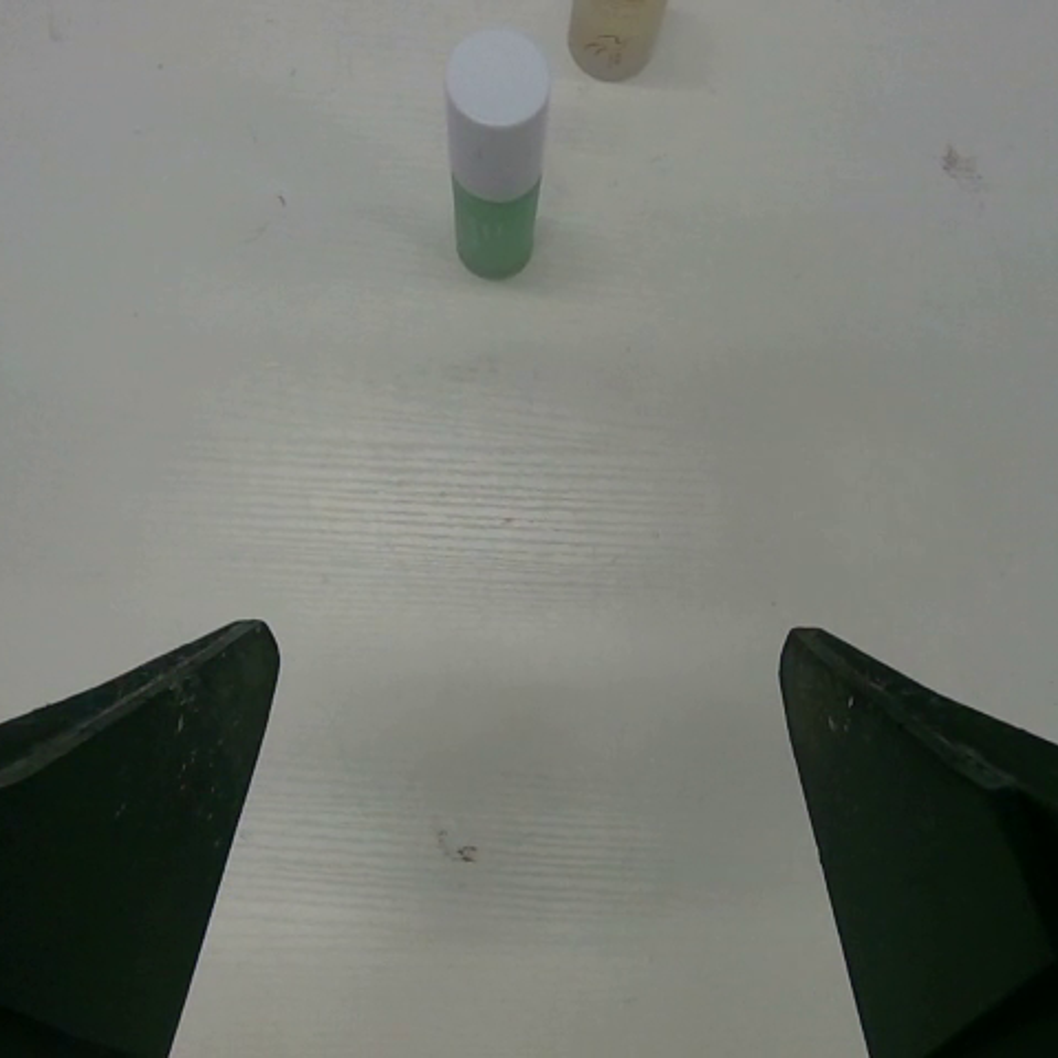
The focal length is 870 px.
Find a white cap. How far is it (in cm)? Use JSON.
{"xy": [497, 71], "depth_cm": 23.6}
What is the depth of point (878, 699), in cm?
10.6
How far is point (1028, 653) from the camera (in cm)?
35.6
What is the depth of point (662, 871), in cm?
33.6
